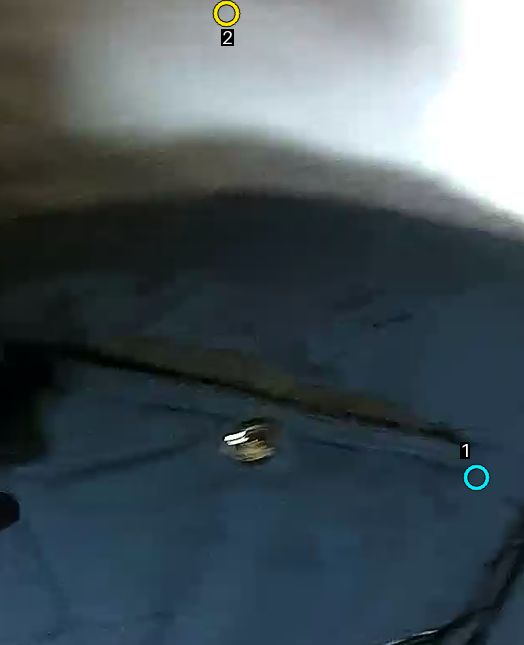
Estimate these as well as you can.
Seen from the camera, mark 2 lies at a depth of 109 mm.
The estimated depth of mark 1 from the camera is 202 mm.
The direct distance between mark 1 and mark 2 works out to 197 mm.
